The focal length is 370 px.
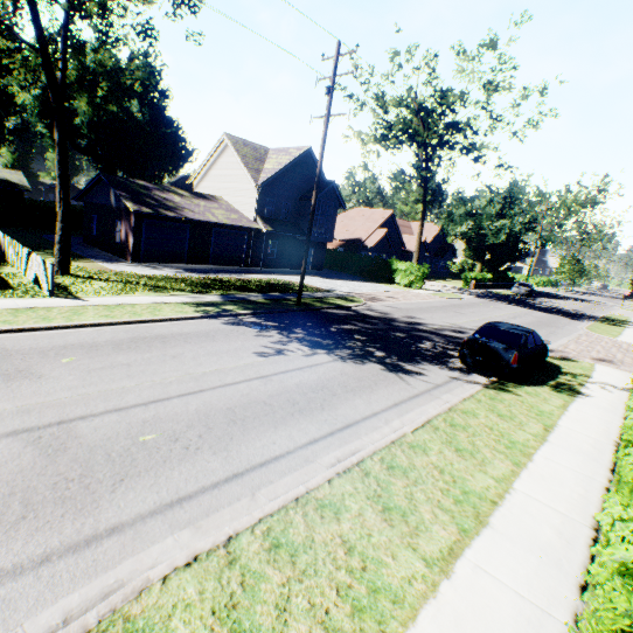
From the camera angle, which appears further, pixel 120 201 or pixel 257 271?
pixel 257 271

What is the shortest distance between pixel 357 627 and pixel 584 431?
831 centimetres

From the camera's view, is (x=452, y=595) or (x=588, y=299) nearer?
(x=452, y=595)

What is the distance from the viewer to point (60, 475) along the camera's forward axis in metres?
5.07

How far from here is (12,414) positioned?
6157 millimetres

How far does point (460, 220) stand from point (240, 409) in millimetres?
48672

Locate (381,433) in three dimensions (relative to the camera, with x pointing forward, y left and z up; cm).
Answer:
(787, -130, -237)

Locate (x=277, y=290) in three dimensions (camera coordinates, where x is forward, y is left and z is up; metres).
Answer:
(22.23, 2.40, 1.63)

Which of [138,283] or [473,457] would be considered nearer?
[473,457]

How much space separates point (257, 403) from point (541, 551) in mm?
5254

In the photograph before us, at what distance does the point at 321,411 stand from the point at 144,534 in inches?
175

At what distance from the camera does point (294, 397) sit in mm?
8742

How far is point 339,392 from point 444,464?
3.11 meters

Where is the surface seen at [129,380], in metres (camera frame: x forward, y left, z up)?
(8.09, 4.15, -1.39)

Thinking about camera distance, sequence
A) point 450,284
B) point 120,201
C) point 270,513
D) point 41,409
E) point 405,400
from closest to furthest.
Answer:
point 270,513 → point 41,409 → point 405,400 → point 120,201 → point 450,284

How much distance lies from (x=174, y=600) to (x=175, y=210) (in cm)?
2546

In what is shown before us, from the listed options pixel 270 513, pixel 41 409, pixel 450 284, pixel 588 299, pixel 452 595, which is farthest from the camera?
pixel 588 299

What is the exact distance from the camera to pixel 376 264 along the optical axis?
124 ft

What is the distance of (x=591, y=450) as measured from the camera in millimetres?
8622

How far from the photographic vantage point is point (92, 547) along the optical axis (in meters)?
4.18

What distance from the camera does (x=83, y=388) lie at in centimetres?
740

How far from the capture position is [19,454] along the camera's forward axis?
528 centimetres

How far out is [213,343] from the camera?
1134 centimetres
